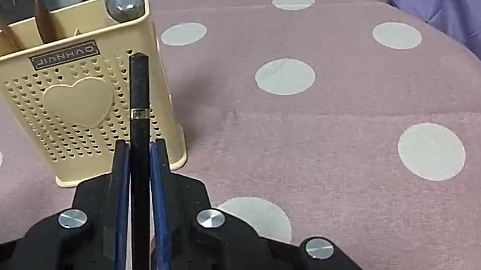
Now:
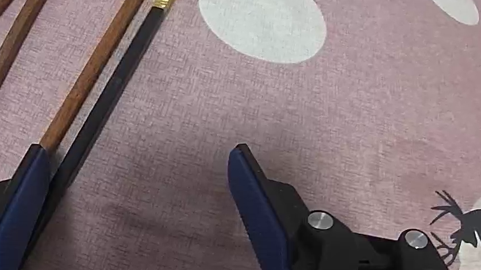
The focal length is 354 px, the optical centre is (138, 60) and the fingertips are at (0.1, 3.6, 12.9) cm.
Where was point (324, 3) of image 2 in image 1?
[295, 215]
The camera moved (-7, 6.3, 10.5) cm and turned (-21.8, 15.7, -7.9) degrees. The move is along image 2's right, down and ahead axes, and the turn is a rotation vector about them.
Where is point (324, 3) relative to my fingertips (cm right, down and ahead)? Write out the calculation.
Same point in image 1: (295, 215)
Lens distortion: significant, but it mostly cancels in the depth
Without the rotation = (295, 215) rotated by (21.8, -15.7, 7.9) degrees = (170, 77)
Disparity in x = 170 - 324 = -154 px
Pixels from centre = 170 - 138 = 32 px
Depth = (focal length × move right - pixels from centre × move ahead) / disparity = (354 × (-7) - 32 × 10.5) / (-154) = (-2478 - 336) / (-154) = -2814 / (-154) = 18.3 cm
Right of the camera ≈ 10.7 cm
Down from the camera ≈ -3.3 cm
Offset = (right, down, depth) - fingertips = (10.7, -3.3, 18.3) - (0.1, 3.6, 12.9) = (10.6, -6.9, 5.4) cm
Between the fingers? no
